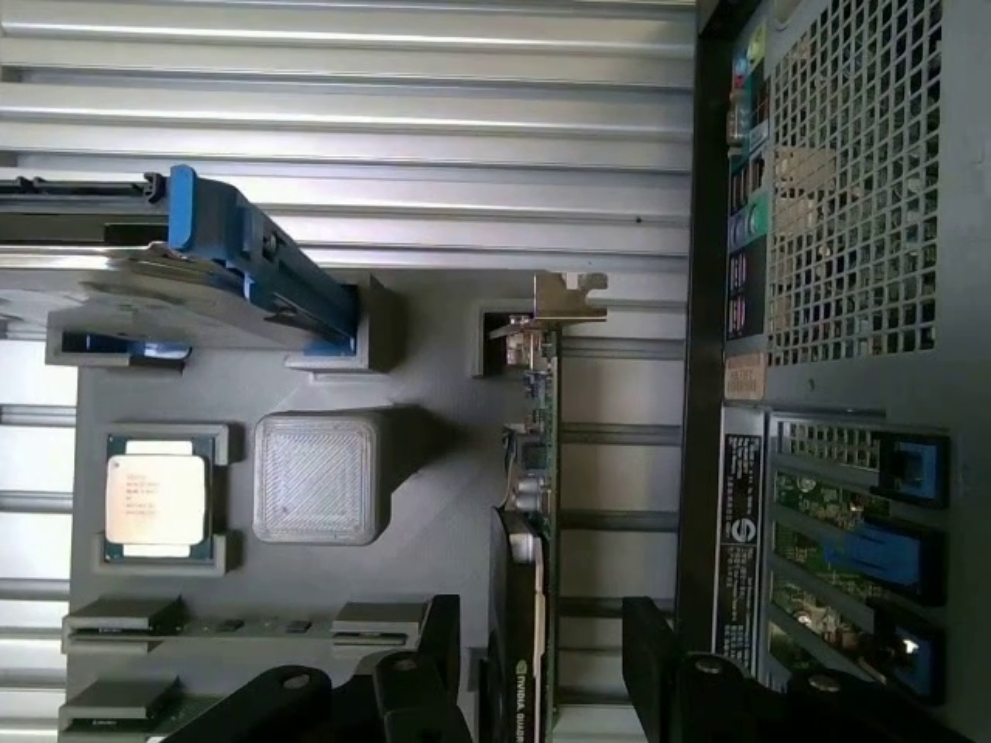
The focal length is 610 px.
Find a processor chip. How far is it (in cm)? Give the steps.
Pixel: (157, 491)
Edge pixels: (108, 499), (205, 501)
Size in pixels = sqrt((205 - 108)**2 + (501 - 499)**2) = 97 px
Physical size ~ 4.1 cm
Distance from the camera = focal length * physical size / size in pixels = 610 * 4.1 / 97 = 25.8 cm
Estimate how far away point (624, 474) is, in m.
0.279
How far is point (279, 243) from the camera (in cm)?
15.6
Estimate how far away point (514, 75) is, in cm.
28.6
